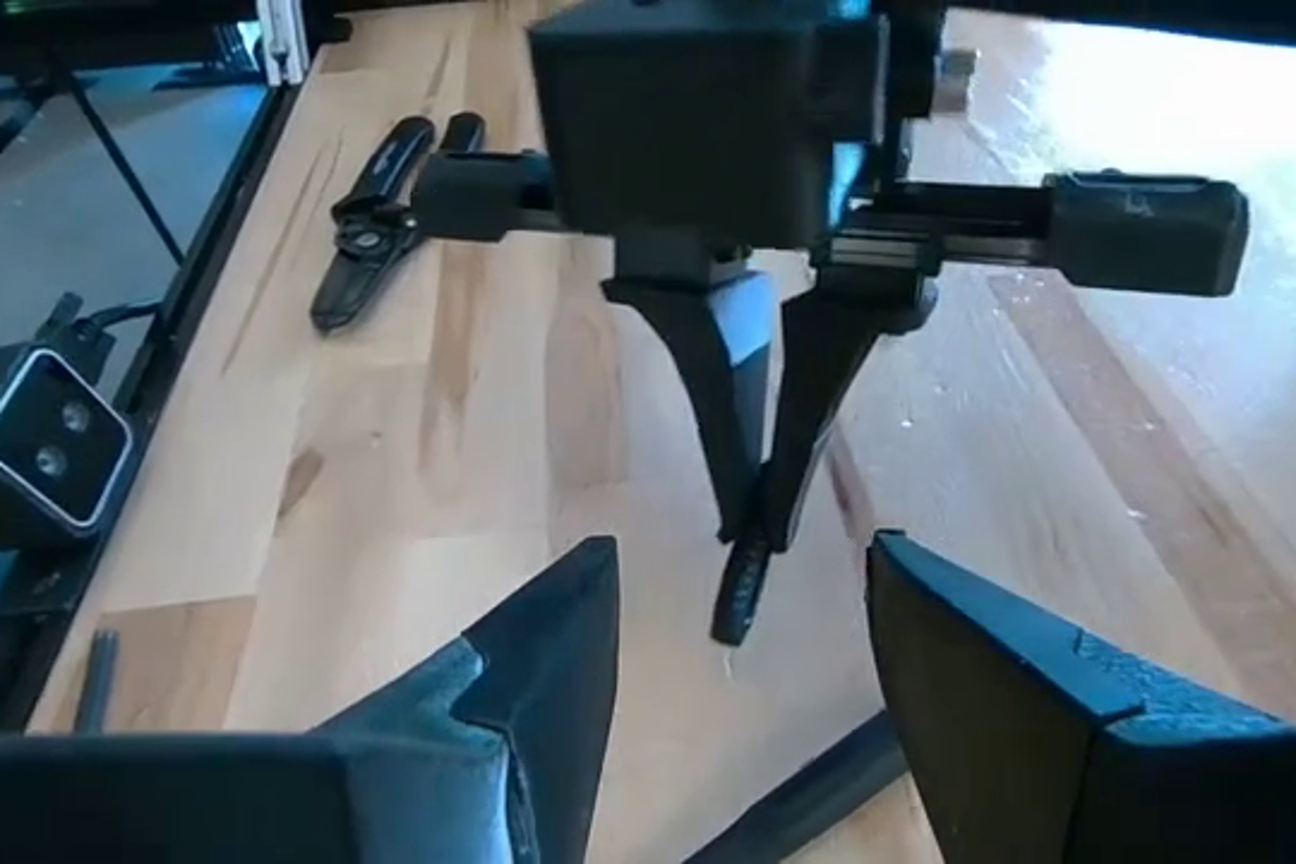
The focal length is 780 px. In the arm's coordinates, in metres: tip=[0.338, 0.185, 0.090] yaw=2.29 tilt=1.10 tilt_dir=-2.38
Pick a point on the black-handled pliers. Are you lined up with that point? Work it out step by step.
Black-handled pliers: pixel (380, 236)
Going straight down, the gripper lands at: (750, 799)
Error right in the picture ~ -0.147 m
Error up in the picture ~ 0.230 m
Picture right, in the arm's axes = (cos(yaw), sin(yaw)) = (cos(2.29), sin(2.29)) = (-0.659, 0.752)
Picture up, in the arm's axes = (-sin(yaw), cos(yaw)) = (-0.752, -0.659)
Move = error right * picture right + error up * picture up = -0.147 * (-0.659, 0.752) + 0.230 * (-0.752, -0.659) = (-0.076, -0.262) m
New position = tip + move = (0.338, 0.185) + (-0.076, -0.262) = (0.262, -0.077) m
Length of the move = sqrt((-0.076)**2 + (-0.262)**2) = 0.273 m
Lined up (within 0.02 m)? 0.273 >= 0.02, so no
